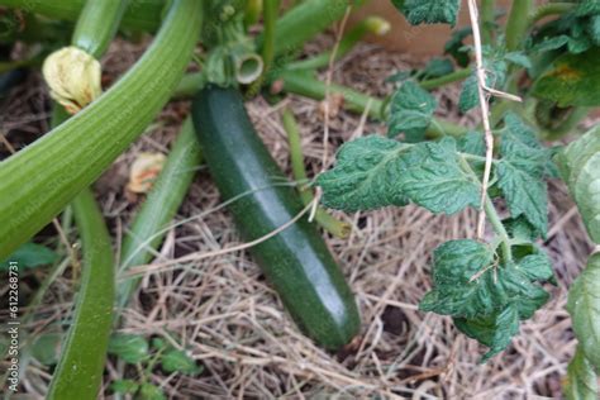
The thick green stem at (160,206) is further than point (141,84) by how much in centimeters? Answer in JSON.
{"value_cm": 13.5}
Where along the depth axis is point (357,252), counting from the camera in centimeters? Answer in JSON.
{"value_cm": 79.4}
how far away is the green zucchini at (268,213) from the zucchini plant stem at (303,177)
Give it in centimeters. Answer in JSON.
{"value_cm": 5.0}
How much distance separates the camera from point (589,182) in centimeters? Answer in JSON.
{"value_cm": 60.5}
depth from camera for the green zucchini at (268,213)
Give it in centimeters. Answer in JSON.
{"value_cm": 75.3}
Estimate how far point (141,84) lies from the thick green stem at (160,206) in the physical scene. Give it in centimeters. Answer in JSON.
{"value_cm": 15.4}
Tell me the distance from the camera to the zucchini plant stem at (303,177). Give it in centimeters. Answer in JSON.
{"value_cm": 78.9}
Please give distance of point (589,182) from point (357,252). Give it in centimeters. Answer in JSON.
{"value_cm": 22.8}
